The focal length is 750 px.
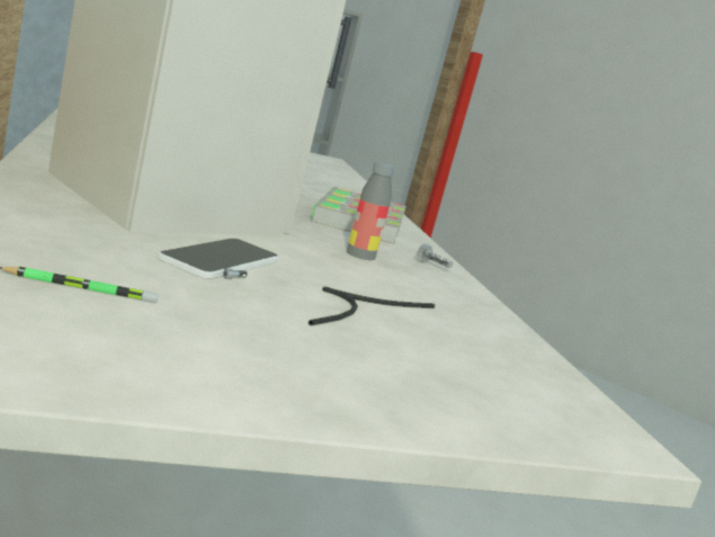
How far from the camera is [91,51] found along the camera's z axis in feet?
3.264

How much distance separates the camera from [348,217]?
1213 millimetres

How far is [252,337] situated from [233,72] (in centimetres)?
38.8

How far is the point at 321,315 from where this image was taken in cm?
81.1

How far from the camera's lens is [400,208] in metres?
1.363

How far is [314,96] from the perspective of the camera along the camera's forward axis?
1.032 m

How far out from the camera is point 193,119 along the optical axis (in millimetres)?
923

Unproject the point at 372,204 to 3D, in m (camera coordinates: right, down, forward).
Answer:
(0.021, -0.090, 1.053)

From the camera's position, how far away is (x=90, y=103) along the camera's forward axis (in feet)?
3.272

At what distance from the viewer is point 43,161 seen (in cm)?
115.2

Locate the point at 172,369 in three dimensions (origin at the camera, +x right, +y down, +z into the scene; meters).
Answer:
(-0.147, 0.081, 0.606)

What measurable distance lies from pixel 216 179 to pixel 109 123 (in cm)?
15.1

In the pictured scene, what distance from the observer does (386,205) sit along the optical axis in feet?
3.479

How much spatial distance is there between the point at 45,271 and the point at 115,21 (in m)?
0.395

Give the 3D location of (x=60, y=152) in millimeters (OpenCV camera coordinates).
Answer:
(-422, -165, 1068)

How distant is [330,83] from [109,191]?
37.3 cm
